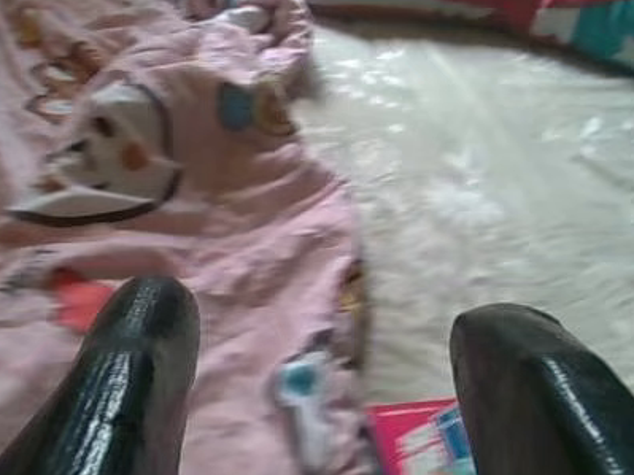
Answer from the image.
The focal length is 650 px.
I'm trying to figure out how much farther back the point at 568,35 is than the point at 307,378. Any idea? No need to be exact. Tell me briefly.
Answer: It's 643 mm deeper.
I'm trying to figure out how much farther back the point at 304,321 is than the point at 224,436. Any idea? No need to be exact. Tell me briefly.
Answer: It's 80 mm deeper.
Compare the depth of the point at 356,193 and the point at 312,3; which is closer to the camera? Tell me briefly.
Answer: The nearer one is the point at 356,193.
